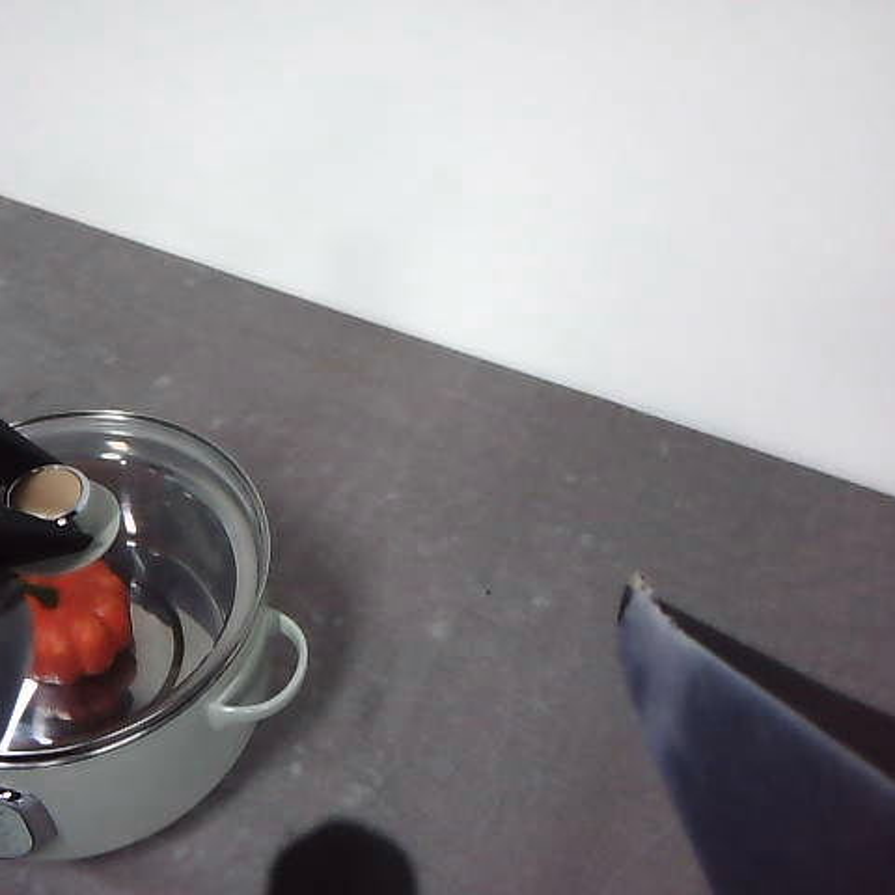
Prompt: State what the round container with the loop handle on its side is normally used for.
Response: It is normally used for cooking food.

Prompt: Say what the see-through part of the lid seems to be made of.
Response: Clear glass

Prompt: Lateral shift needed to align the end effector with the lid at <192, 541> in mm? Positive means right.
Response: -90

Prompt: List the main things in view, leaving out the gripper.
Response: Pot, lid, orange pumpkin, grey surface, white wall

